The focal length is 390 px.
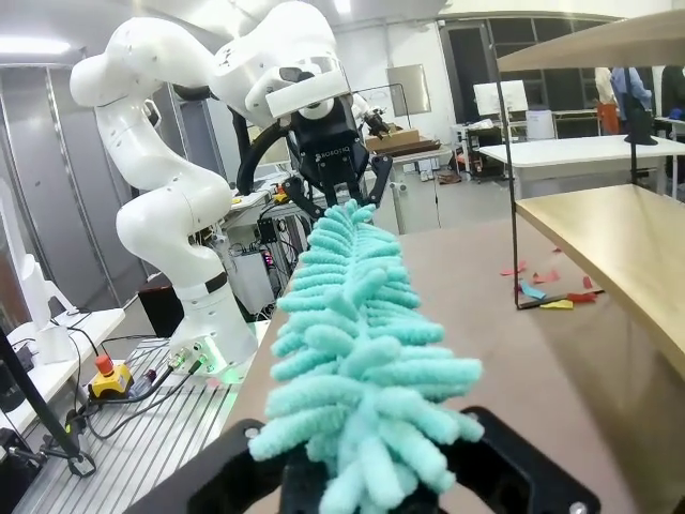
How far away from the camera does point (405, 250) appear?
818 mm

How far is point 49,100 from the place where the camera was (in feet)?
8.834

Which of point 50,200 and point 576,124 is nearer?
point 50,200

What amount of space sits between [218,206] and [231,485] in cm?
71.7

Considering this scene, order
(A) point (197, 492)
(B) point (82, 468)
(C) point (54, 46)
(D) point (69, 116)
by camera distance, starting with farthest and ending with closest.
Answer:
(D) point (69, 116)
(C) point (54, 46)
(B) point (82, 468)
(A) point (197, 492)

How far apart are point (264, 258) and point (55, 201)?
2395 millimetres

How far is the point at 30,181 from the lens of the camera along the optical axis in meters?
2.574

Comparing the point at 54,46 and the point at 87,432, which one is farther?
the point at 54,46

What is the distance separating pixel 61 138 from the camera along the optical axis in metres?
2.922

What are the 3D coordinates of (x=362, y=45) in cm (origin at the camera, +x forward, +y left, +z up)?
(517.6, -28.7, 333.1)

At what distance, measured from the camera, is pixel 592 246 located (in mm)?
296

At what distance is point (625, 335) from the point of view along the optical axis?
15.55 inches

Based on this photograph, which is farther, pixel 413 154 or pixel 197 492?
pixel 413 154

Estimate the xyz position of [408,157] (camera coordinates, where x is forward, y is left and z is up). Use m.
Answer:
(2.063, -0.361, 0.599)

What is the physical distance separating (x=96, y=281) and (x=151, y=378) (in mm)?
3499

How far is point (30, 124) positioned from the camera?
98.29 inches

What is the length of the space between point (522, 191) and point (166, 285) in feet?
6.671

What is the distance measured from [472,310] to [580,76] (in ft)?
21.940

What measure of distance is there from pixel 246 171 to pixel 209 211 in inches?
11.06

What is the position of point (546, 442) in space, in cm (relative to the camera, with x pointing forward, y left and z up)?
(30.3, -19.2, -16.7)

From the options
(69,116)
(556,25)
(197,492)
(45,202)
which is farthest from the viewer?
(556,25)

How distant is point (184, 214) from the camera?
0.677 meters

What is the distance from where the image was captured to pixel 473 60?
17.717 feet
